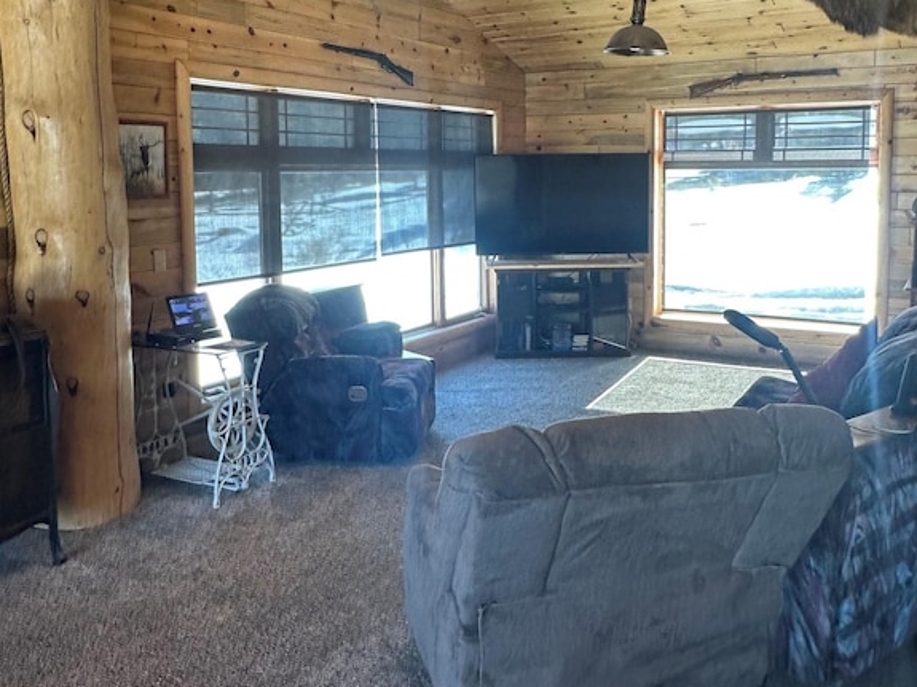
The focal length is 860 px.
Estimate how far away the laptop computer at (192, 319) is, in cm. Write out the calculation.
Opposite edges: (186, 293), (197, 342)
Actual size ≈ 24.4 cm
Apparent size = √((197 − 186)² + (342 − 293)²) = 50 px
Distance from the camera = focal length × actual size / apparent size = 860 × 24.4 / 50 = 419.7 cm
